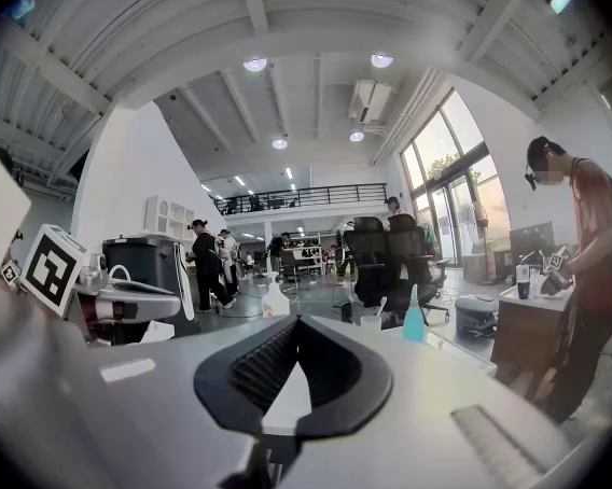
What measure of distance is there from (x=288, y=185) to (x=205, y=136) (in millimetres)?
4255

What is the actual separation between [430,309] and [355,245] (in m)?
1.369

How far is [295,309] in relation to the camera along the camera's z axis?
93.02 inches

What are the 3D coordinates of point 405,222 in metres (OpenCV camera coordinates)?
(0.979, -0.209, 1.451)

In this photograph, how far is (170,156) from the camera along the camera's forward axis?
2276mm

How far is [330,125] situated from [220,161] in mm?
4887

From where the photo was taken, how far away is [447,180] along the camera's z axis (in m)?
3.356

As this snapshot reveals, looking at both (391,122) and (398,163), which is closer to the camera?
(391,122)

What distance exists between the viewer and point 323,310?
7.352ft

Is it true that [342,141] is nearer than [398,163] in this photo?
No

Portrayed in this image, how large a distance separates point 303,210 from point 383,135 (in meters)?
4.154

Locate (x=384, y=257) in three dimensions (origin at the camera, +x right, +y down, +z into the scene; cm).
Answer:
(75.3, 13.4, 148.9)

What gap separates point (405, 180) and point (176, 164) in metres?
6.708

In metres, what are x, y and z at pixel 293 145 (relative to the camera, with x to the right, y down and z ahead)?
(-0.508, -4.204, 6.228)

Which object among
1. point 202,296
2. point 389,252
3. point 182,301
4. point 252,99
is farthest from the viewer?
point 252,99

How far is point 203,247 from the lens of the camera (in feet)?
6.669

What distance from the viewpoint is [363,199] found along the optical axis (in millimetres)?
6201

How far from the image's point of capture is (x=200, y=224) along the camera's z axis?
7.338 feet

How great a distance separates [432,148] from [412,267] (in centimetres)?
461.5

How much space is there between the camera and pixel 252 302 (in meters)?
2.888

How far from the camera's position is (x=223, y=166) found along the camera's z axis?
624.3 cm

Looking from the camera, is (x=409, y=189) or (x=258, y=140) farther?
(x=258, y=140)

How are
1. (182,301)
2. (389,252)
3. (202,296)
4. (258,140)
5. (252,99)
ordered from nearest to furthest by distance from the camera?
1. (182,301)
2. (389,252)
3. (202,296)
4. (252,99)
5. (258,140)
